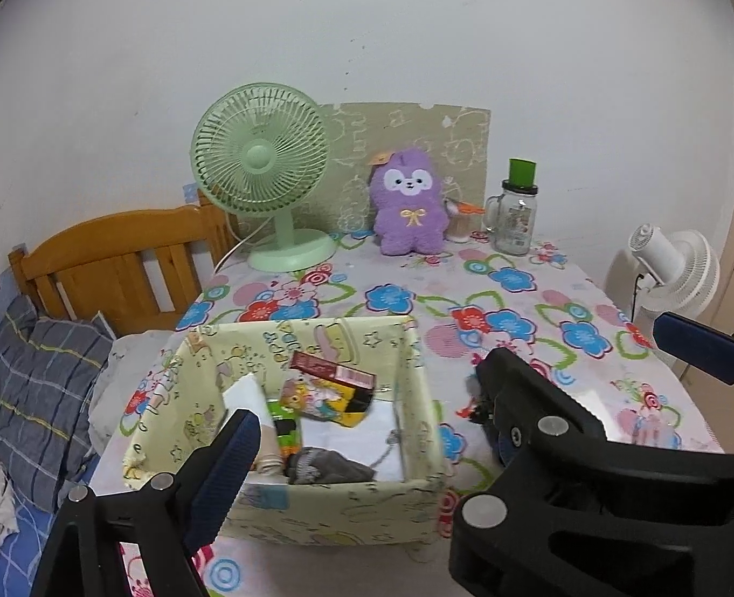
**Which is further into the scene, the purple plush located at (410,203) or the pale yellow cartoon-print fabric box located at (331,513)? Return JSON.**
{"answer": "purple plush"}

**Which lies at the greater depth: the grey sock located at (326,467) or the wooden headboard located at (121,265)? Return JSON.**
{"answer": "wooden headboard"}

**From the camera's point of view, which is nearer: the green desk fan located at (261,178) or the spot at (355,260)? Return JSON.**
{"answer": "green desk fan located at (261,178)"}

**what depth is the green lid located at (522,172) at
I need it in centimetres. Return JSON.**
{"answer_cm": 53.4}

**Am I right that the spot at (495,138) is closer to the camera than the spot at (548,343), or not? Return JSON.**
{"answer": false}

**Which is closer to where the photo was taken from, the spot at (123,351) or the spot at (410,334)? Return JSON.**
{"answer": "spot at (410,334)"}

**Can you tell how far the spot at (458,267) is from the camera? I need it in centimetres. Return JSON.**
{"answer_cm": 56.3}

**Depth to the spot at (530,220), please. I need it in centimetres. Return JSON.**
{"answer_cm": 57.1}

